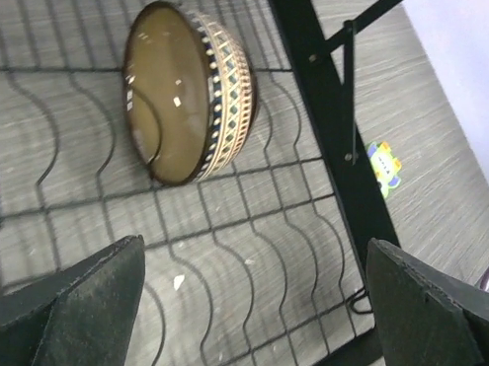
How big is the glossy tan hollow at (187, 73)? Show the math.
Real size ≈ 9.8 cm
Opposite edges: (182, 9), (197, 179)
Size in the image = √((197 - 182)² + (179 - 9)²) = 171 px
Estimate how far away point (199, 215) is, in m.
0.331
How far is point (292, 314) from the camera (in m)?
0.357
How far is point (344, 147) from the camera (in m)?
0.379
